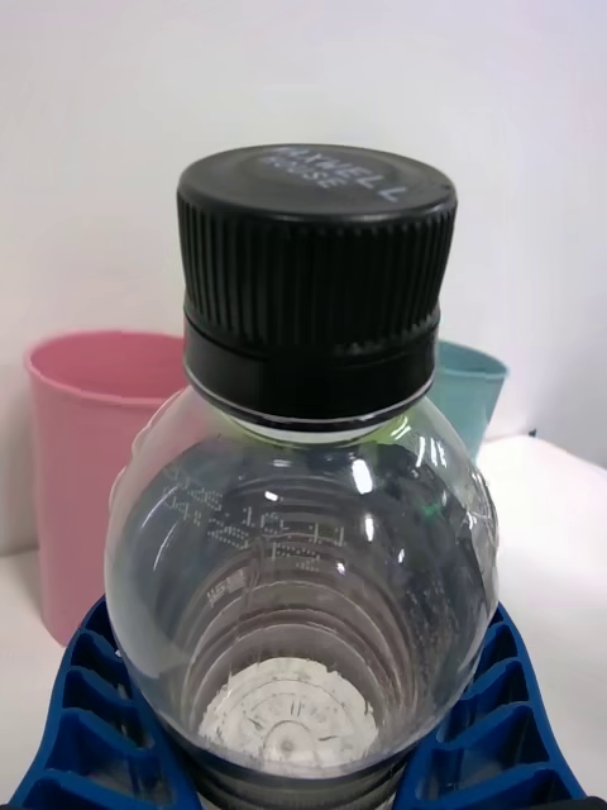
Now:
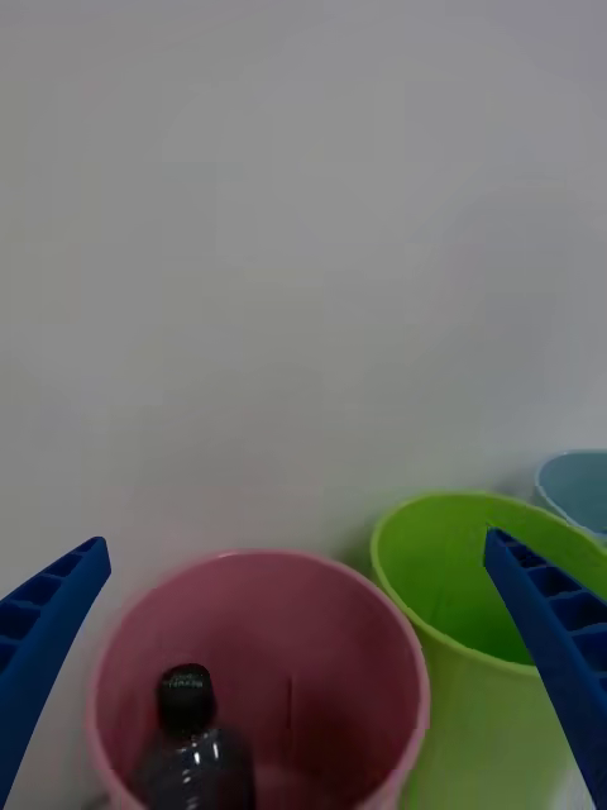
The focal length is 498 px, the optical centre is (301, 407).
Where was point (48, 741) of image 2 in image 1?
out of view
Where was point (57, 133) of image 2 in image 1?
out of view
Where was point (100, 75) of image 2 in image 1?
out of view
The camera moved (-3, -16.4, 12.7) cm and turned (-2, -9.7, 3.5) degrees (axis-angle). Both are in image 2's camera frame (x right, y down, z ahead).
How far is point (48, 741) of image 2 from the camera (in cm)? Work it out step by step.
In image 1: out of view, so can't triangulate
Depth by eye: about 34.1 cm
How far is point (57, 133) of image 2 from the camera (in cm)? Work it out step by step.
In image 1: out of view, so can't triangulate
Depth by eye: about 22.4 cm
